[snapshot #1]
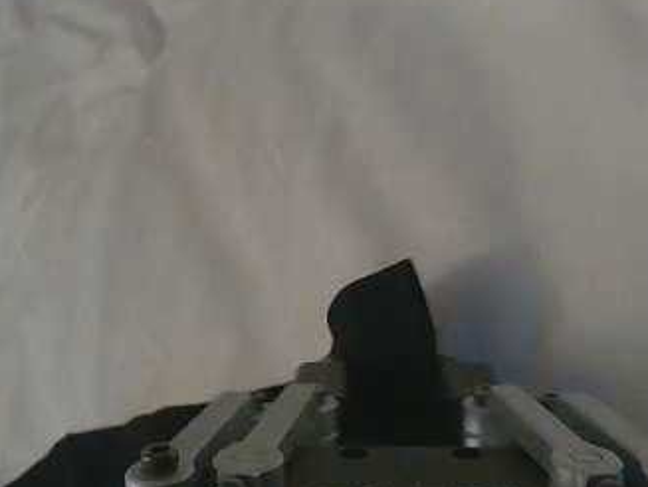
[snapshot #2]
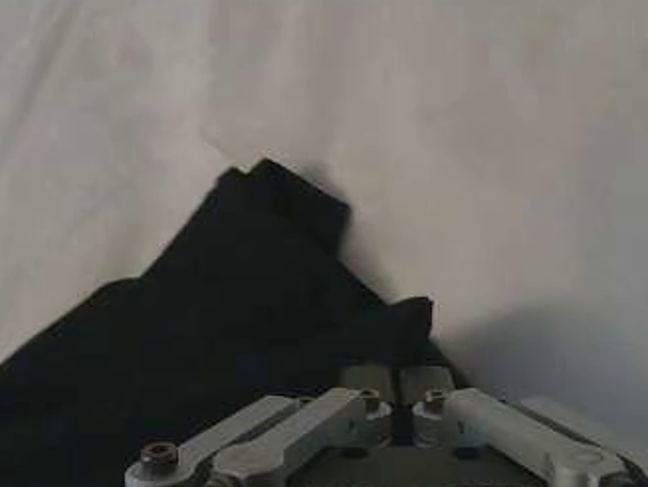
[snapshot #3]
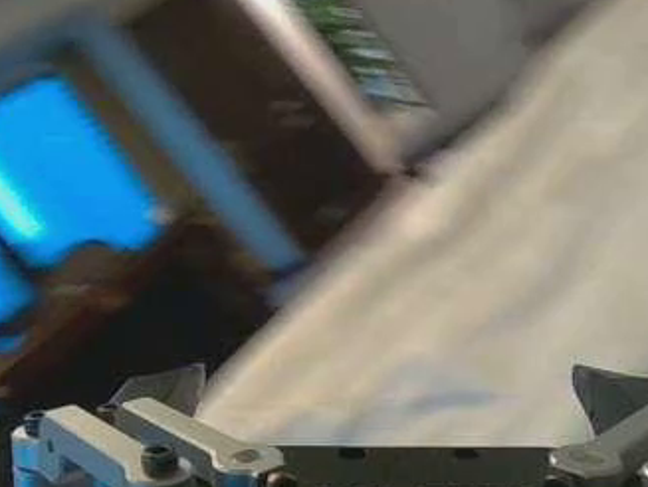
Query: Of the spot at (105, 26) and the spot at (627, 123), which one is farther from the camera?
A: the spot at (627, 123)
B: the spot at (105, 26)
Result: B: the spot at (105, 26)
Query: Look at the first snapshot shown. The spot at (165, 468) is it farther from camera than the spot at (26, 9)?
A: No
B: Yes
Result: A: No
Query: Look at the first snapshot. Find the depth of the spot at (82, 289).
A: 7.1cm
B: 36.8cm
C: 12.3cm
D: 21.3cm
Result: B: 36.8cm
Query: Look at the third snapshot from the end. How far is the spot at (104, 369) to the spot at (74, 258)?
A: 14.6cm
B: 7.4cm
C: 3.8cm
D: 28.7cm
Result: B: 7.4cm
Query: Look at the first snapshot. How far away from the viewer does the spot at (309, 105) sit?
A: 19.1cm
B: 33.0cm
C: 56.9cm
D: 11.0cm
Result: B: 33.0cm
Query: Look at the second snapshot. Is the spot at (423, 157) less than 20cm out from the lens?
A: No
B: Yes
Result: A: No
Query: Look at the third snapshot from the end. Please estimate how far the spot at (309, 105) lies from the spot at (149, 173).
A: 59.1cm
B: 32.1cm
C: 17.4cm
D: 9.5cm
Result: D: 9.5cm
